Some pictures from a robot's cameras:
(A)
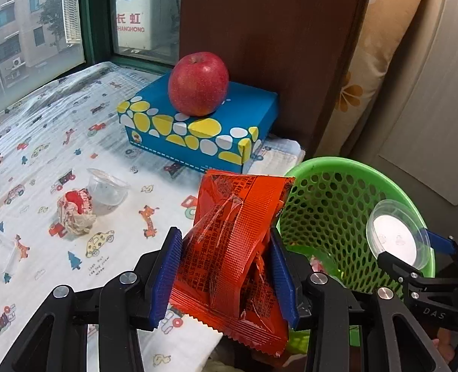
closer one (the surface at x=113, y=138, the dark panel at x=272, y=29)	dark panel at x=272, y=29
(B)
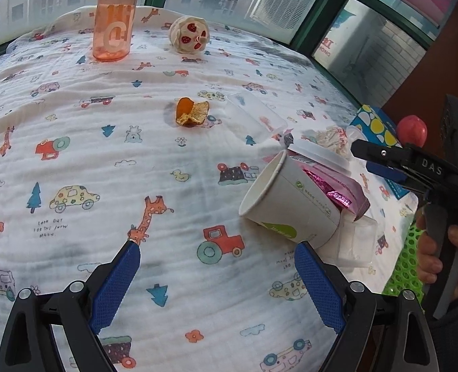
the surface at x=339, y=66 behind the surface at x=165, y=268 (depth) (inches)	28.2
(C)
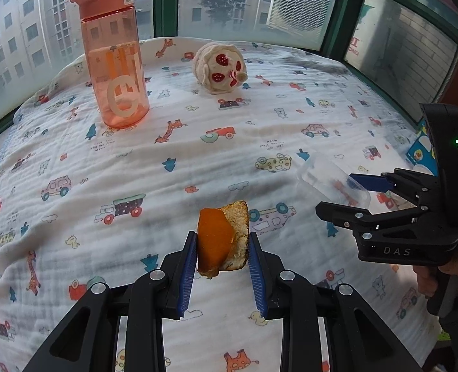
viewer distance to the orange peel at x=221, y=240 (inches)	4.3
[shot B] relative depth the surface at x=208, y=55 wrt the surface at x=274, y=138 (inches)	3.9
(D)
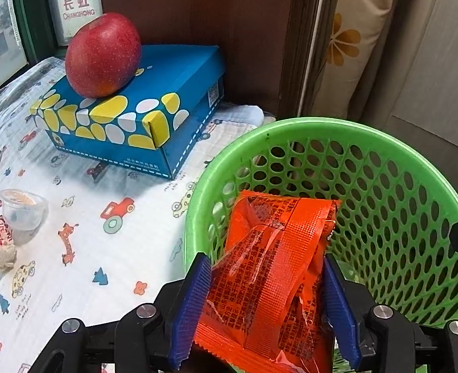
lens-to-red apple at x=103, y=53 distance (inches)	8.2
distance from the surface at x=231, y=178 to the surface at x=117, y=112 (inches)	4.9
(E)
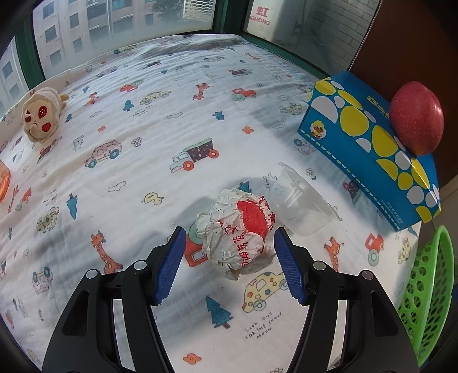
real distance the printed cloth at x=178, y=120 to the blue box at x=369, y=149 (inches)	9.1
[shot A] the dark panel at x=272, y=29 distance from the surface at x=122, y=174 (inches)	13.1
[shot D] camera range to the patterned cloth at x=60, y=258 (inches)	9.2
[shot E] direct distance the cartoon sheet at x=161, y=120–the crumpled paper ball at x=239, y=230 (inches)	6.9
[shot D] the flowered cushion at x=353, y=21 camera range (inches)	17.3
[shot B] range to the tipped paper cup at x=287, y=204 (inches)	6.6
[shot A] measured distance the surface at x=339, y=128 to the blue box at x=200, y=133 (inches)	21.8
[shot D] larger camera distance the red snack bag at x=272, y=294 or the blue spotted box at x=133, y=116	blue spotted box
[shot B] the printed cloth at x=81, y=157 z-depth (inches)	6.7
